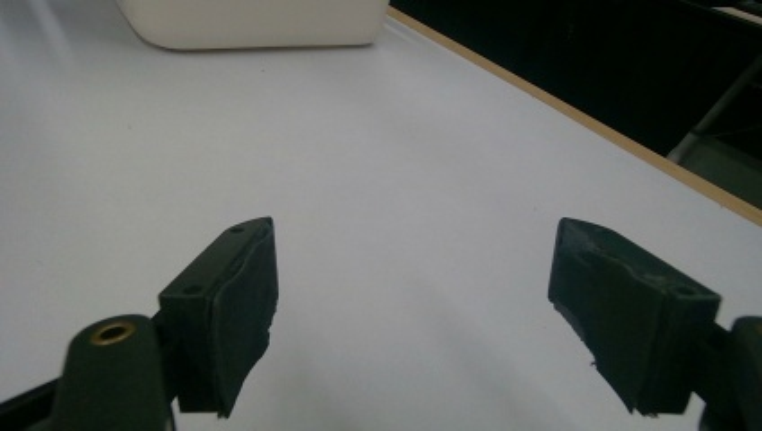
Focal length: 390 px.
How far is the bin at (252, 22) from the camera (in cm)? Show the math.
Real span ~ 22.9 cm
Edge pixels: (132, 25), (381, 25)
Apparent span = 381 - 132 = 249 px
Depth = focal length * real span / apparent span = 390 * 22.9 / 249 = 35.9 cm
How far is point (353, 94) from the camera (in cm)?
33.6
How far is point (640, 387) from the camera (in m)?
0.07
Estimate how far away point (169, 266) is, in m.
0.17
